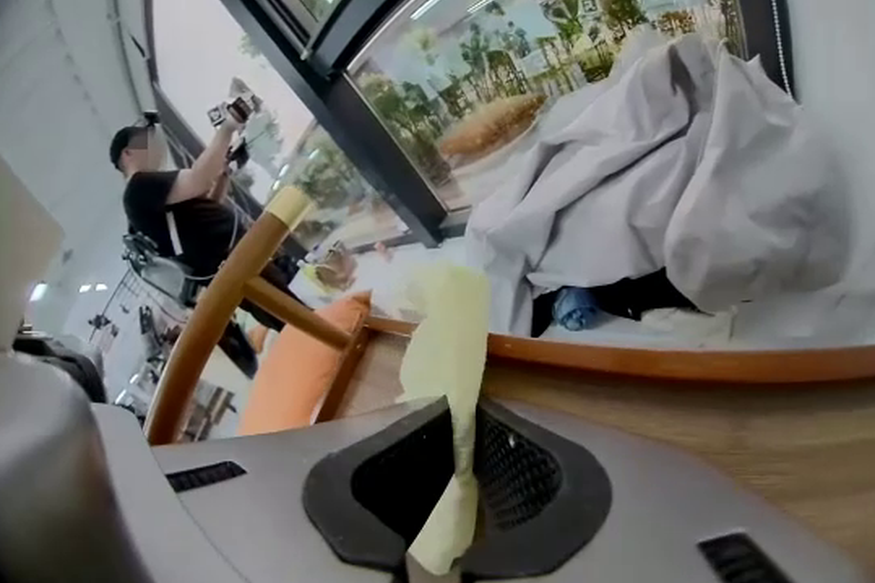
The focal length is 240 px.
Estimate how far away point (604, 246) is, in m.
0.273
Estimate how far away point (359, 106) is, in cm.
58.3
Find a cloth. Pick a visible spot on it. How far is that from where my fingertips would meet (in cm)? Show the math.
Where the fingertips would meet: at (448, 391), depth ~ 10.7 cm
Cloth: at (577, 312), depth ~ 36.3 cm
Forward = object depth - fingertip depth = 36.3 - 10.7 = 25.6 cm
Right of the fingertips ~ 18.5 cm
Down from the fingertips ~ 0.3 cm
Distance = sqrt(forward**2 + right**2 + down**2) = sqrt(25.6**2 + 18.5**2 + 0.3**2) = 31.6 cm
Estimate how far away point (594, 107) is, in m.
0.343
